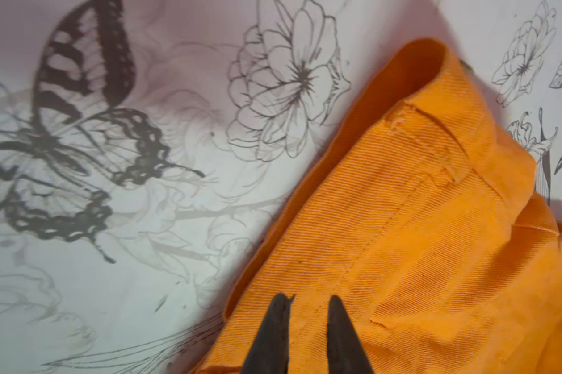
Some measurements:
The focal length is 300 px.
<question>For alignment with the ribbed orange waistband cloth seen at x=429, y=228, would you move the gripper left or right?</question>
<answer>right</answer>
<question>Camera distance of the ribbed orange waistband cloth seen at x=429, y=228? Roughly is fine.</question>
<answer>7 inches</answer>
